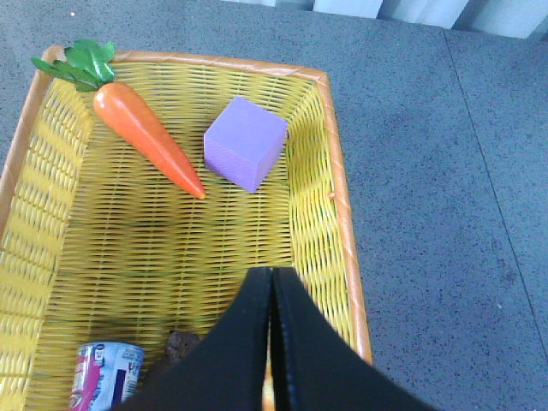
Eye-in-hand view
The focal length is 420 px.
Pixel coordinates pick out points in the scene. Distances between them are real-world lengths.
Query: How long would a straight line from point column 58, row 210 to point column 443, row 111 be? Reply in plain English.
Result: Approximately 46.2 cm.
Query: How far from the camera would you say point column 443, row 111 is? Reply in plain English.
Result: About 54.8 cm from the camera.
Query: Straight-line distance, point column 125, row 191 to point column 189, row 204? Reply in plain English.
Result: About 6.3 cm, straight-line.
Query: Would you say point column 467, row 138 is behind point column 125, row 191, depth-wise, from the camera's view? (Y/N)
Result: Y.
